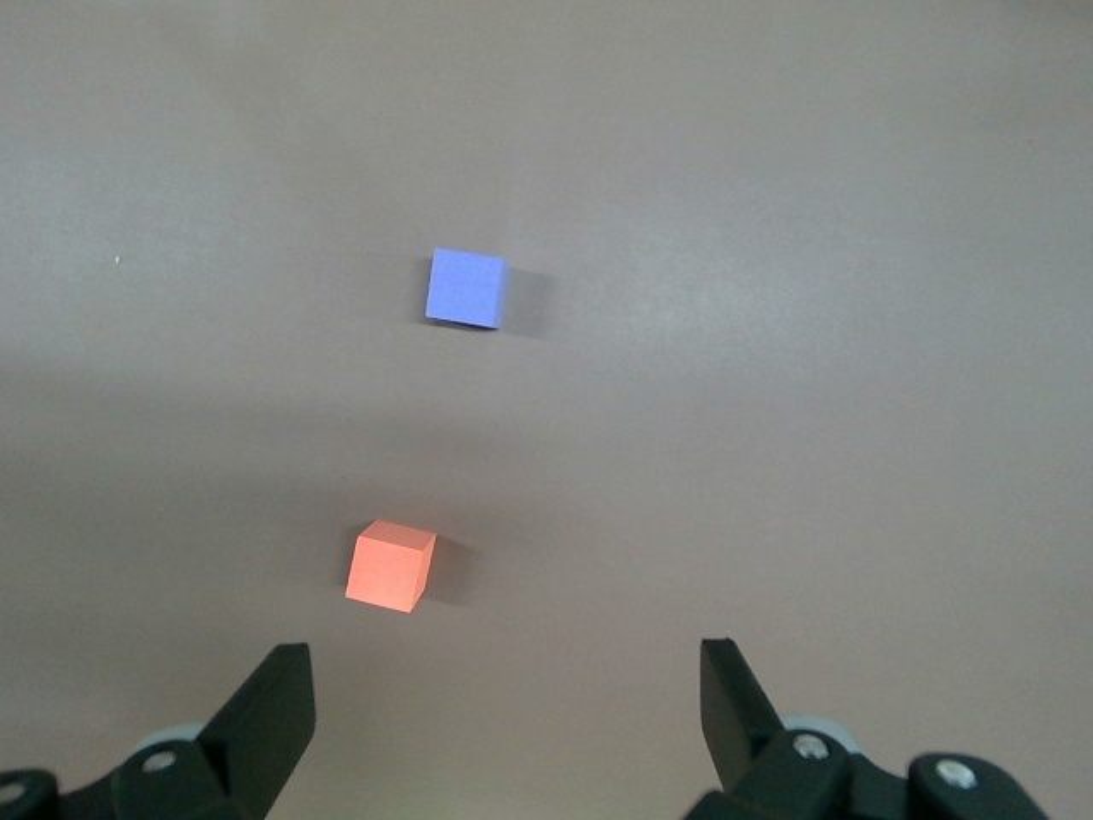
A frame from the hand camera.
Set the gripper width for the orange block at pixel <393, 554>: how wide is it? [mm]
Close to 67 millimetres.
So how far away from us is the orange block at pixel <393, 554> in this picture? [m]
0.599 metres, roughly.
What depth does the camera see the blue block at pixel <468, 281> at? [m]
I'd say 0.568 metres.
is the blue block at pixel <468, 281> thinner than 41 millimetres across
No.
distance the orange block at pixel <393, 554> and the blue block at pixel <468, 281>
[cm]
~25.4 centimetres
